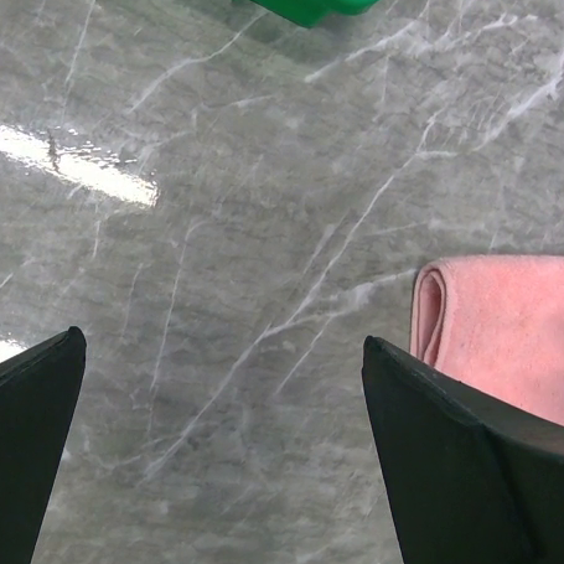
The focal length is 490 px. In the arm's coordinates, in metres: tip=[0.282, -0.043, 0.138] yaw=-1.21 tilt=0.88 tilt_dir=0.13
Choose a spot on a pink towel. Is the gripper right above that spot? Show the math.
Pink towel: pixel (538, 332)
Spot straight below the gripper: (171, 310)
Offset right in the image ≈ 0.232 m
Offset up in the image ≈ -0.015 m
Image right, in the arm's axes = (cos(yaw), sin(yaw)) = (cos(-1.21), sin(-1.21)) = (0.353, -0.936)
Image up, in the arm's axes = (-sin(yaw), cos(yaw)) = (0.936, 0.353)
Move = offset right × image right + offset up × image up = 0.232 × (0.353, -0.936) + (-0.015) × (0.936, 0.353) = (0.068, -0.222) m
Target = tip + move = (0.282, -0.043) + (0.068, -0.222) = (0.350, -0.265) m
Distance to move = √(0.068² + (-0.222)²) = 0.232 m
Lined up (within 0.02 m)? 0.232 ≥ 0.02, so no
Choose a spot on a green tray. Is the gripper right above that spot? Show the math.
Green tray: pixel (305, 5)
Spot straight below the gripper: (171, 310)
Offset right in the image ≈ 0.066 m
Offset up in the image ≈ 0.162 m
Image right, in the arm's axes = (cos(yaw), sin(yaw)) = (cos(-1.21), sin(-1.21)) = (0.353, -0.936)
Image up, in the arm's axes = (-sin(yaw), cos(yaw)) = (0.936, 0.353)
Move = offset right × image right + offset up × image up = 0.066 × (0.353, -0.936) + 0.162 × (0.936, 0.353) = (0.175, -0.005) m
Target = tip + move = (0.282, -0.043) + (0.175, -0.005) = (0.457, -0.048) m
Distance to move = √(0.175² + (-0.005)²) = 0.175 m
Lined up (within 0.02 m)? 0.175 ≥ 0.02, so no
